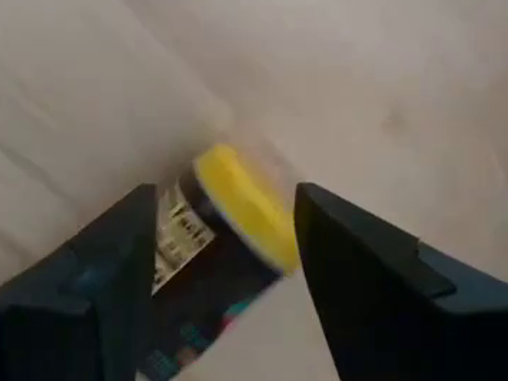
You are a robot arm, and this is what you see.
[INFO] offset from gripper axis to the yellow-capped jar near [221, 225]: 0 centimetres left and 2 centimetres down
